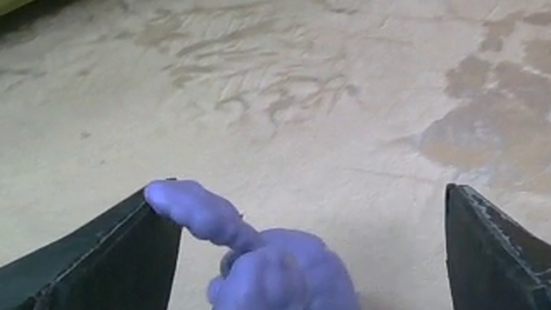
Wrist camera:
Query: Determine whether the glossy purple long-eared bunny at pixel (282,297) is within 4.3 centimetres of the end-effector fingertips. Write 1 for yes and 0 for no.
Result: 1
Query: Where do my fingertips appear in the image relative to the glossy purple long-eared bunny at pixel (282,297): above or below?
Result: above
